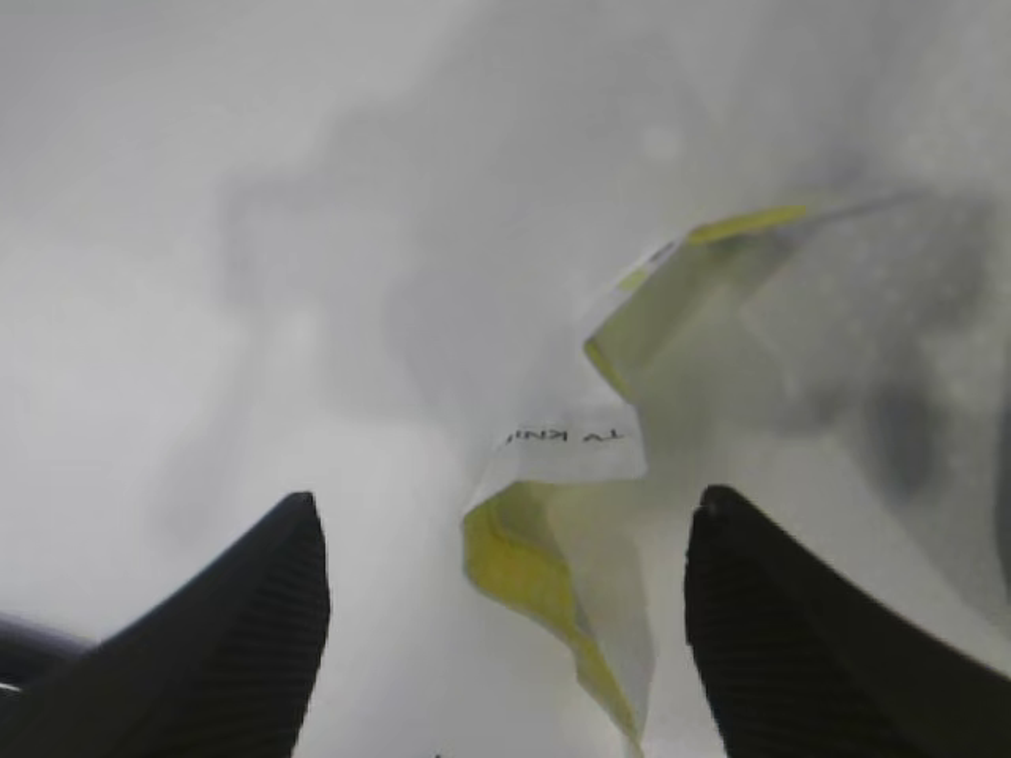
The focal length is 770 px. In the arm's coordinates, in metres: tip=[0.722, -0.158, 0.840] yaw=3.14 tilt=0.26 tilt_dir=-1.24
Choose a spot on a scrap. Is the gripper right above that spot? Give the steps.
Scrap: at (578, 447)
Going straight down, the gripper lands at: (514, 436)
Offset right in the image ≈ 0.014 m
Offset up in the image ≈ -0.003 m
Image right, in the arm's axes = (cos(yaw), sin(yaw)) = (cos(3.14), sin(3.14)) = (-1.000, 0.002)
Image up, in the arm's axes = (-sin(yaw), cos(yaw)) = (-0.002, -1.000)
Move = offset right * image right + offset up * image up = 0.014 * (-1.000, 0.002) + (-0.003) * (-0.002, -1.000) = (-0.014, 0.003) m
Target = tip + move = (0.722, -0.158) + (-0.014, 0.003) = (0.708, -0.155) m
Length of the move = sqrt((-0.014)^2 + 0.003^2) = 0.014 m
Lined up (within 0.02 m)? 0.014 < 0.02, so yes
